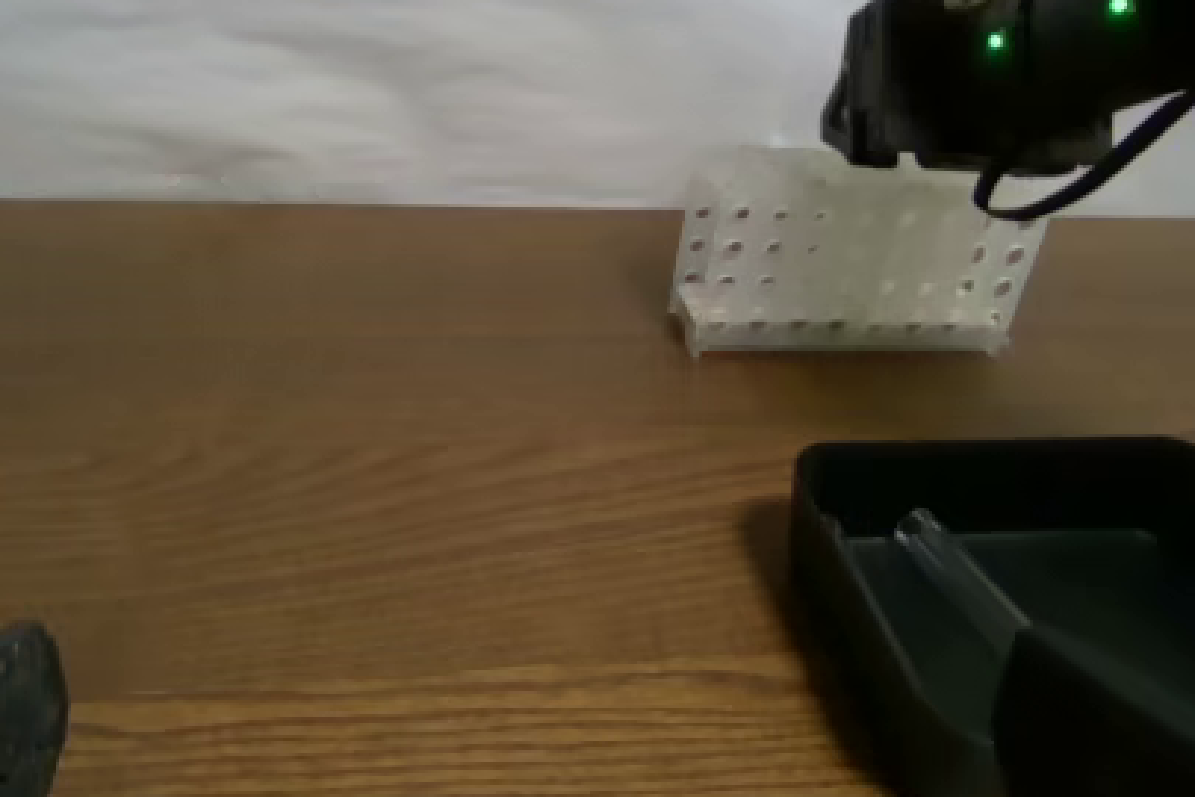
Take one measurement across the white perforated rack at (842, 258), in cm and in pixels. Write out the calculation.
Physical size ≈ 18.7 cm
Opposite edges: (678, 253), (1035, 246)
Size in the image = √((1035 − 678)² + (253 − 246)²) = 357 px
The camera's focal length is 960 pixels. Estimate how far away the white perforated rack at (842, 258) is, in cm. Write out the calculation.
Distance from the camera = focal length × physical size / size in the image = 960 × 18.7 / 357 = 50.3 cm
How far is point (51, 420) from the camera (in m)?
0.407
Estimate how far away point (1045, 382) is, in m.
0.504
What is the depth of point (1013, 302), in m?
0.507
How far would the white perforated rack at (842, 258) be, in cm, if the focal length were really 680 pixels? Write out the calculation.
Distance from the camera = focal length × physical size / size in the image = 680 × 18.7 / 357 = 35.6 cm
